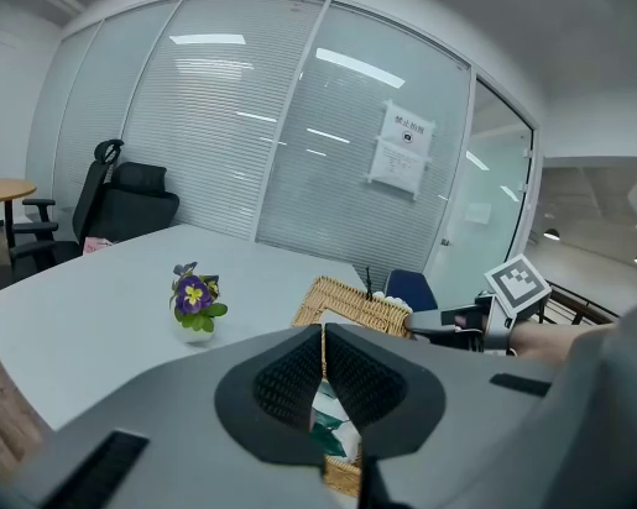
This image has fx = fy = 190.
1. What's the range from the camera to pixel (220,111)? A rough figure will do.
Approx. 0.77 meters
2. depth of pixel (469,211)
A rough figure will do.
Approx. 1.59 meters
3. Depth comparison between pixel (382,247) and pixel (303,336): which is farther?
Pixel (382,247)
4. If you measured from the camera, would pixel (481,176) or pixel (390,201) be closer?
Pixel (390,201)
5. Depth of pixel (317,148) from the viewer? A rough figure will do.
Approx. 0.89 meters
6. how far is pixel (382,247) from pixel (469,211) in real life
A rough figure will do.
Approx. 1.34 meters
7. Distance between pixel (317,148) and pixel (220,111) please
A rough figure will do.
Approx. 0.58 meters
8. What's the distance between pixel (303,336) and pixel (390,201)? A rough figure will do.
Approx. 1.06 meters
